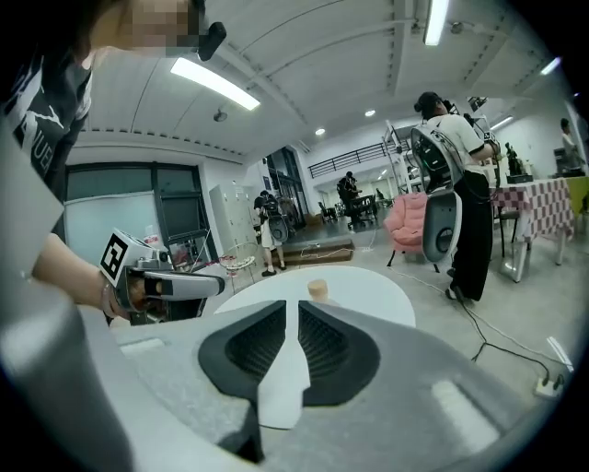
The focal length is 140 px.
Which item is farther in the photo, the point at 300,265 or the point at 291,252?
the point at 291,252

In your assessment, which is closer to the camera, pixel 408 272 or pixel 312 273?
pixel 312 273

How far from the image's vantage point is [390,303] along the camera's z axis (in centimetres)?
23.2

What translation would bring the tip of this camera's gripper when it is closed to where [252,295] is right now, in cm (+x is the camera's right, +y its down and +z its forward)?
(-13.0, 16.6, 34.6)

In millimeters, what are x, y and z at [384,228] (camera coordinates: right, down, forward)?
(1771, -85, 2397)

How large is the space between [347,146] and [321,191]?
9.635ft

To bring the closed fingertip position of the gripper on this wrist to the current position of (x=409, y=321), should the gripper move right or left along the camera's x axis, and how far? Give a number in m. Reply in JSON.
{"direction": "right", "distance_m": 0.199}

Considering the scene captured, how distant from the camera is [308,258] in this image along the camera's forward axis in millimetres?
2503

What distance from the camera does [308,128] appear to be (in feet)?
8.471

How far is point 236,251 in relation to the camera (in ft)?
8.100

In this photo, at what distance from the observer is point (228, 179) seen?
10.038 feet

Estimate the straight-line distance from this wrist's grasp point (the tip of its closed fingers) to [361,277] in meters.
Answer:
0.361

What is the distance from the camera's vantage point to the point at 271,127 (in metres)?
2.544

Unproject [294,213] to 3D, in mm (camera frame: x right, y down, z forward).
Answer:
(73, -698, 5026)

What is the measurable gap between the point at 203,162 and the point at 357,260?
351.1cm

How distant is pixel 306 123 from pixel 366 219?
265.3 centimetres

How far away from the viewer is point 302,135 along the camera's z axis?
270.6 cm

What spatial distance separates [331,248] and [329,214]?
4446 mm

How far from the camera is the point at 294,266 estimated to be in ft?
8.369

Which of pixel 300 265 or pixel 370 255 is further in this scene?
pixel 300 265

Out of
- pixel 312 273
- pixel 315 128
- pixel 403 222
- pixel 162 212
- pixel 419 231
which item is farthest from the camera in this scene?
pixel 315 128

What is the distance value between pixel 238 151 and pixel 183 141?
1.379 metres

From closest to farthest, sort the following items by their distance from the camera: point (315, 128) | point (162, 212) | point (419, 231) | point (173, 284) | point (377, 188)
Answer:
1. point (173, 284)
2. point (419, 231)
3. point (162, 212)
4. point (315, 128)
5. point (377, 188)

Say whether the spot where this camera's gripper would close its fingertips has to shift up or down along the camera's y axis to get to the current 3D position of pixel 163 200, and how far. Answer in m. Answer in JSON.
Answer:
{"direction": "up", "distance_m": 0.646}

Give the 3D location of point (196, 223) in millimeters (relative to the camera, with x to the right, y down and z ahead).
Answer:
(-2002, -190, 2594)

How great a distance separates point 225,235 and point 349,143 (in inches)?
289.84

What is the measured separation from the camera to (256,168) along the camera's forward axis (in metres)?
3.968
